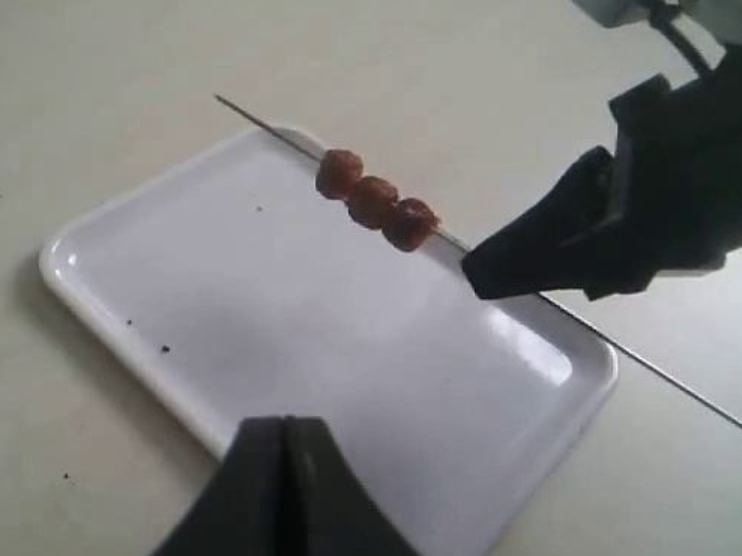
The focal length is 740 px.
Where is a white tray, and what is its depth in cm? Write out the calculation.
Position in the image: (452, 397)
Edges: (99, 209), (544, 475)
Size in the image = √((544 - 99)² + (475 - 209)²) = 518 px
Actual size ≈ 26.7 cm
Depth = focal length × actual size / size in the image = 740 × 26.7 / 518 = 38.1 cm
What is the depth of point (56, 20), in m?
0.56
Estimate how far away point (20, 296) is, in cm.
38.1
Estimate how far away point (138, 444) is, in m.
0.33
